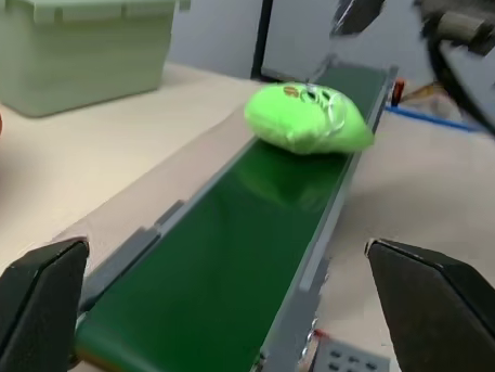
### Before I do anything, I need to know how wide the lime-green toy is.
5.5 cm

### how long is the thing, the lime-green toy
9.3 cm

### what is distance of the lime-green toy to the camera
31.7 cm

